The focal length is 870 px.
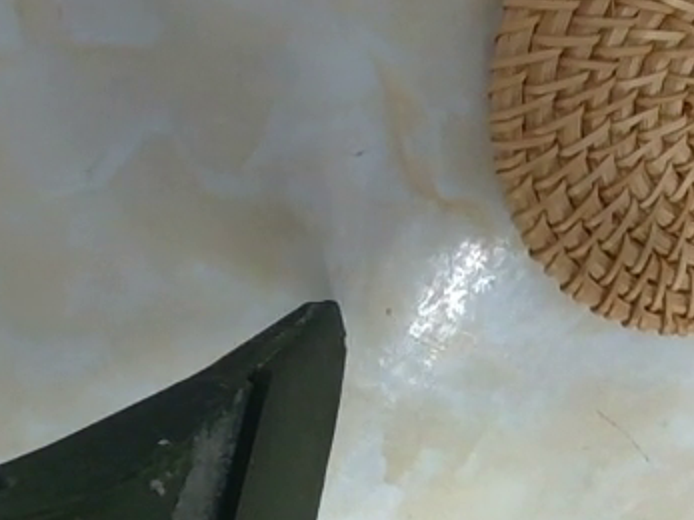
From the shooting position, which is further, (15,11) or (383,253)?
(383,253)

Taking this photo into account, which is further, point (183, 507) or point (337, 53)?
point (337, 53)

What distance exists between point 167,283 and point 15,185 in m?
0.027

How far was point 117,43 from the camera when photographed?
0.441 ft

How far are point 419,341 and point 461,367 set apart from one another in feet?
0.035

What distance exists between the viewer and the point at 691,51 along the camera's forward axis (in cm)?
13.5

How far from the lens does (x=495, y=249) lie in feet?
0.510

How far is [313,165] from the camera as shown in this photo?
0.477 feet

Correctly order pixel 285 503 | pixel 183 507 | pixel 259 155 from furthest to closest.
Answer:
1. pixel 259 155
2. pixel 285 503
3. pixel 183 507

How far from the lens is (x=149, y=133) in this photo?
5.55 inches

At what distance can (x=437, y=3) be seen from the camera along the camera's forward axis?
134 millimetres

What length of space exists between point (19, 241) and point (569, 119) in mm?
90

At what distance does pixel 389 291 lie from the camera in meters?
0.158

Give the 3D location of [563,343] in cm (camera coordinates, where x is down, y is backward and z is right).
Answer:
(1.6, -16.6, 4.3)

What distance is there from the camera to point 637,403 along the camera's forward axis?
0.175 meters

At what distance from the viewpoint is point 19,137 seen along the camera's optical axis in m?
0.140

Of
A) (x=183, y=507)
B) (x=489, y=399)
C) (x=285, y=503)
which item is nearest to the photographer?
(x=183, y=507)

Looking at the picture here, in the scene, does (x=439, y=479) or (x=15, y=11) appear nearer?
(x=15, y=11)

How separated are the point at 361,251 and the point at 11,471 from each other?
77mm

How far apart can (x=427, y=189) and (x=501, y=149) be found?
0.015 meters

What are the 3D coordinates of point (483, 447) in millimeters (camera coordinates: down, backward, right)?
(38, -176, 28)

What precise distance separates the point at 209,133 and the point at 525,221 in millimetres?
54

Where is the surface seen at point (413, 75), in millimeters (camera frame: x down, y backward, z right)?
(-30, -140, 11)
